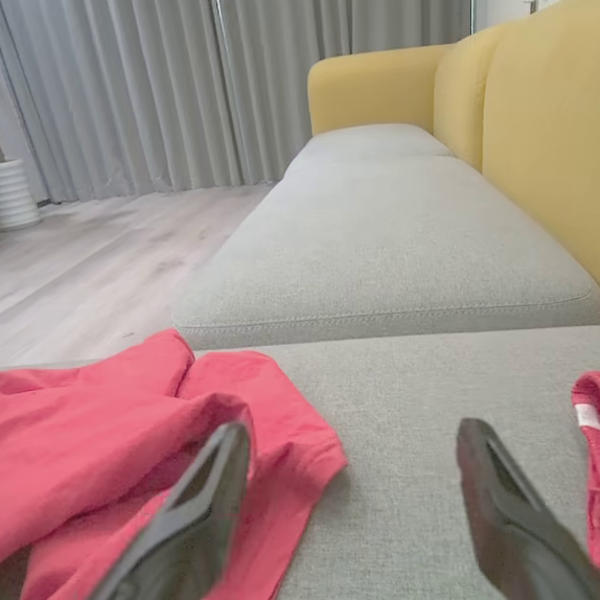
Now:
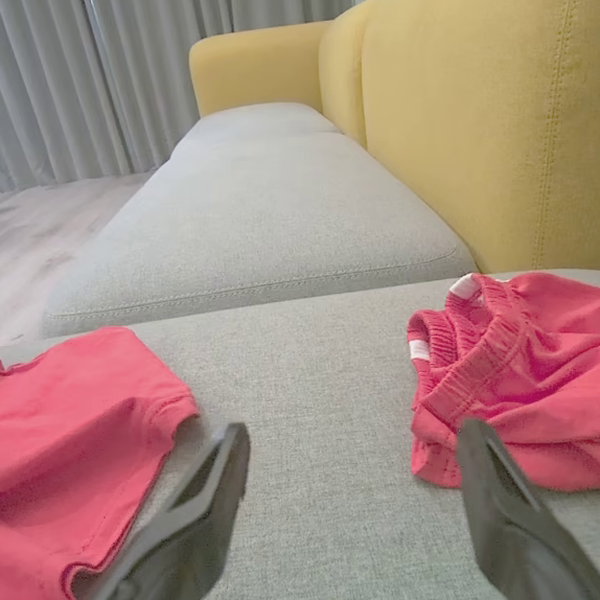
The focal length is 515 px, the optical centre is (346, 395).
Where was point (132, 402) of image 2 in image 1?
[287, 448]
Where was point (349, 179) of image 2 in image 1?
[471, 207]
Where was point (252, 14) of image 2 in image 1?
[371, 36]
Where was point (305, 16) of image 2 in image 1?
[423, 39]
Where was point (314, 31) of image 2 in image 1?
[431, 55]
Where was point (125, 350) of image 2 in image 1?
[269, 381]
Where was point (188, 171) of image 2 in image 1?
[307, 190]
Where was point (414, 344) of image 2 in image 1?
[582, 408]
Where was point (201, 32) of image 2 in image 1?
[320, 53]
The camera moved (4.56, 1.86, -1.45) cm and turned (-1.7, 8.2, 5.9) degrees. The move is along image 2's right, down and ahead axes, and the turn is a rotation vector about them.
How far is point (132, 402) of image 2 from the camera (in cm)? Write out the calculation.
Same point in image 1: (287, 448)
Lens distortion: small
Without the rotation = (287, 448) rotated by (1.7, -8.2, -5.9) degrees = (216, 444)
Shift in x = 216 - 132 = 84 px
Pixels from centre = 216 - 346 = -130 px
Depth = (focal length * move right - pixels from centre * move ahead) / shift = (515 * 4.56 - (-130) * (-1.45)) / 84 = (2348.4 - 188.5) / 84 = 2159.9 / 84 = 25.7 cm
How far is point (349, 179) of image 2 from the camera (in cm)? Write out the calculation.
Same point in image 1: (471, 207)
Lens distortion: small
Without the rotation = (471, 207) rotated by (1.7, -8.2, -5.9) degrees = (376, 186)
Shift in x = 376 - 349 = 27 px
Pixels from centre = 376 - 346 = 30 px
Depth = (focal length * move right - pixels from centre * move ahead) / shift = (515 * 4.56 - 30 * (-1.45)) / 27 = (2348.4 - (-43.5)) / 27 = 2391.9 / 27 = 88.6 cm
